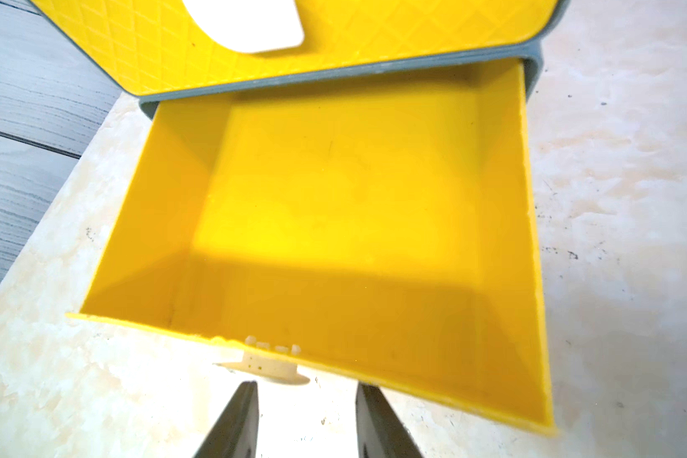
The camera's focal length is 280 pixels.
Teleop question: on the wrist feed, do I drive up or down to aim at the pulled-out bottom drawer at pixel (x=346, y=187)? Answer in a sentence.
In this camera frame, the fingers aim at the pulled-out bottom drawer at pixel (x=346, y=187) once they move up.
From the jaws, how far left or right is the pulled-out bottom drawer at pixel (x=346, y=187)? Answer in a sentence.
The horizontal offset in the image from the tool tip to the pulled-out bottom drawer at pixel (x=346, y=187) is 0.7 inches right.
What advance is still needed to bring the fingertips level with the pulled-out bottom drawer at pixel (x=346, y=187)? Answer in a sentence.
The axial distance from the jaws to the pulled-out bottom drawer at pixel (x=346, y=187) is 3.2 inches.
